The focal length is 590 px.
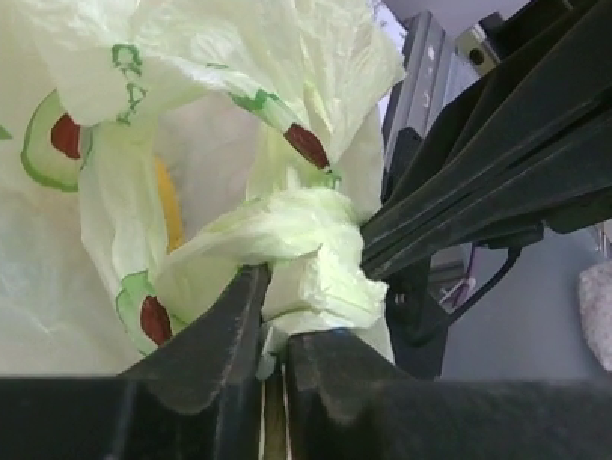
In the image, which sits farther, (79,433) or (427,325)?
(427,325)

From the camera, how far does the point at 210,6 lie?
161mm

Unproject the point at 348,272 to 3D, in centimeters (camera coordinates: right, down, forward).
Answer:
(1.0, 1.0, 14.3)

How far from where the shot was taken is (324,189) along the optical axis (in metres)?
0.152

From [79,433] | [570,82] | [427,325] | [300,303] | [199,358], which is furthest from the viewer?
[427,325]

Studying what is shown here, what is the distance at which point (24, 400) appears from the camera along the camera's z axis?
34 mm

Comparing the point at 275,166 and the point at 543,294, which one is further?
the point at 543,294

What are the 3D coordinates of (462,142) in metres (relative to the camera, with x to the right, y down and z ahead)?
(0.046, -0.026, 0.174)

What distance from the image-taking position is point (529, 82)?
6.01 inches

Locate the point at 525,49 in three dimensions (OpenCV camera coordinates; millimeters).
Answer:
(67, -55, 180)

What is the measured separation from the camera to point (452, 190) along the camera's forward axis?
0.160 m

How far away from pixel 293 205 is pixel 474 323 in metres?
0.497

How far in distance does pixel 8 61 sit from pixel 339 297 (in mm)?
133

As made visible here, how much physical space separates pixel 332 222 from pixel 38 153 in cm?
10.9

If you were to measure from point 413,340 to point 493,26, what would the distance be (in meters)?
0.344

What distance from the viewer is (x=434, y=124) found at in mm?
204

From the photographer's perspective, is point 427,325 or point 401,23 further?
point 401,23

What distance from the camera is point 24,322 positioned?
211 millimetres

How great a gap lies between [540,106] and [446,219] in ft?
0.122

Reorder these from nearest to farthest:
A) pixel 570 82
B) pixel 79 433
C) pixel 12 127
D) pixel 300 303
1. pixel 79 433
2. pixel 300 303
3. pixel 570 82
4. pixel 12 127

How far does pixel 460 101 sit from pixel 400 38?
0.464m

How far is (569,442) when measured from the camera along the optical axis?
33 millimetres

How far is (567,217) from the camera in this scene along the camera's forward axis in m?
0.201
